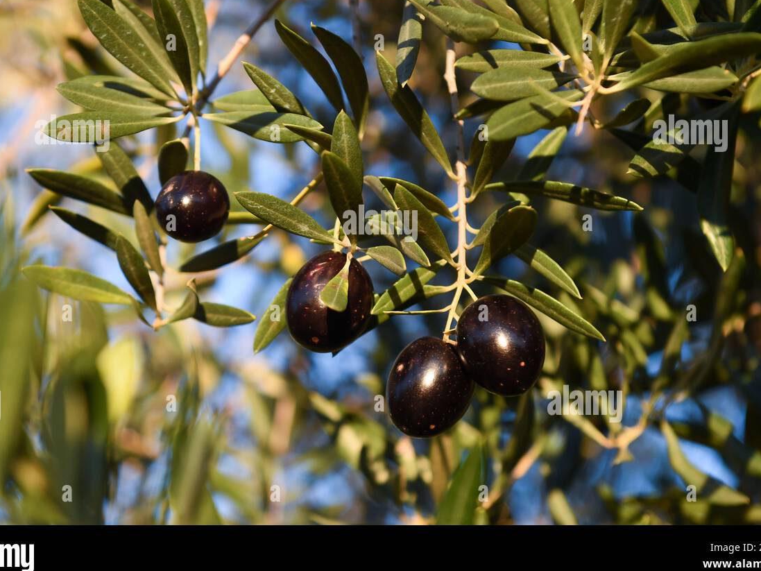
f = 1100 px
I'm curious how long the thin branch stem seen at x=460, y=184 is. 0.068 meters
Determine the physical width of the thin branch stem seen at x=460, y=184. 0.002 meters
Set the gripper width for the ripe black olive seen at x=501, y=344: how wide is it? 0.019 meters
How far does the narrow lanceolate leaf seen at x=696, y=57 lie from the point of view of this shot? 0.211 meters
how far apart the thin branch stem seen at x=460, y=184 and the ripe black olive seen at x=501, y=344 0.037 meters
